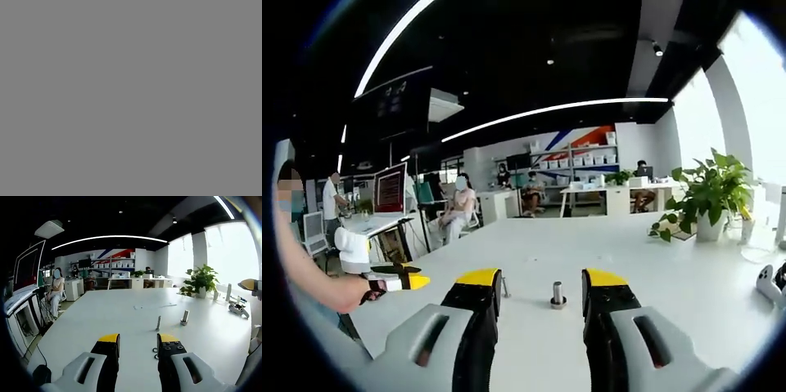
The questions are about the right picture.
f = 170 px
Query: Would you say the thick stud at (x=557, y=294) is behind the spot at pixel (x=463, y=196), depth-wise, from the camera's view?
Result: No.
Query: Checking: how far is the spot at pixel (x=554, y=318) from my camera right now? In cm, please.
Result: It's about 28cm away.
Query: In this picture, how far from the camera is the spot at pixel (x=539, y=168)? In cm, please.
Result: Maybe 491cm.
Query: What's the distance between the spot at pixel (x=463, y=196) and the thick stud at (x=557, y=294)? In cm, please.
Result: 229cm
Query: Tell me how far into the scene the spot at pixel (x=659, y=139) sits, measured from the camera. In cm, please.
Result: 343cm.
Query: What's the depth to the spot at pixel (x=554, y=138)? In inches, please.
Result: 190in.
